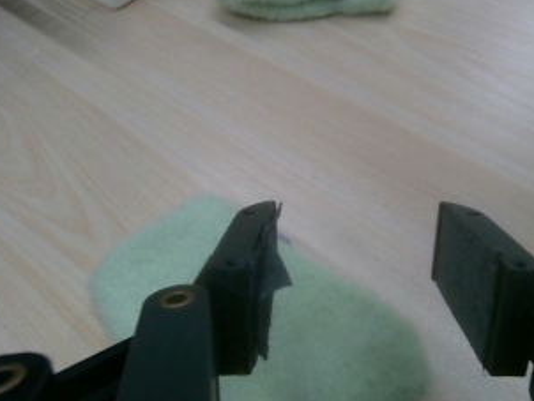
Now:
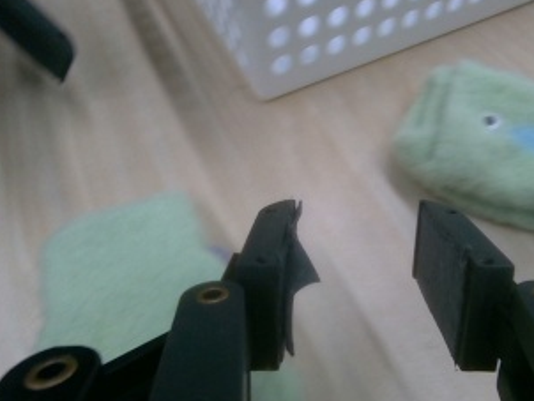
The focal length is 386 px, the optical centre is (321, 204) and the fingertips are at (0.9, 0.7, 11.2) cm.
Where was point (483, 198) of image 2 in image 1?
[281, 1]
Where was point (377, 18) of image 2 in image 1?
out of view
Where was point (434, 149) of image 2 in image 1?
out of view
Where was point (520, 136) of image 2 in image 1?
out of view
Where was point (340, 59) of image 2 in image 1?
out of view
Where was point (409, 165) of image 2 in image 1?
[227, 0]
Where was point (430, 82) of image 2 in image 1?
out of view
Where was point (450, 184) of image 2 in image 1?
out of view
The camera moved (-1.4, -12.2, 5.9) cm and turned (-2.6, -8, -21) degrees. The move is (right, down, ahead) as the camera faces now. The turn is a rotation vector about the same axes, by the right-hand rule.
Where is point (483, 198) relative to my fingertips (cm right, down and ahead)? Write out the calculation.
In image 1: (281, 1)
Lens distortion: small
Corrected for the turn = (281, 1) rotated by (2.6, 8, 21) degrees = (415, -14)
Shift in y = -14 − 198 = -212 px
Pixels from centre = -14 − 204 = -218 px
Depth = (focal length × move down − pixels from centre × move ahead) ÷ shift = (386 × (-12.2) − (-218) × 5.9) ÷ (-212) = (-4709.2 − (-1286.2)) ÷ (-212) = -3423 ÷ (-212) = 16.1 cm
Right of the camera = (x − centre x) × depth ÷ focal length = (483 − 321) × 16.1 ÷ 386 = 6.8 cm
Down from the camera = (y − centre y) × depth ÷ focal length = (198 − 204) × 16.1 ÷ 386 = -0.3 cm
Offset = (right, down, depth) − fingertips = (6.8, -0.3, 16.1) − (0.9, 0.7, 11.2) = (5.9, -1.0, 4.9) cm
Between the fingers? no
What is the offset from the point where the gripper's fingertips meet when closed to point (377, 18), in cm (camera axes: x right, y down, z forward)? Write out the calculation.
In image 1: out of view, so can't triangulate
Depth by eye ≈ 18.9 cm
Right of the camera = (x − centre x) × depth ÷ focal length = (377 − 321) × 18.9 ÷ 386 = 2.7 cm
Down from the camera = (y − centre y) × depth ÷ focal length = (18 − 204) × 18.9 ÷ 386 = -9.1 cm
Offset = (right, down, depth) − fingertips = (2.7, -9.1, 18.9) − (0.9, 0.7, 11.2) = (1.8, -9.8, 7.7) cm
Between the fingers? no
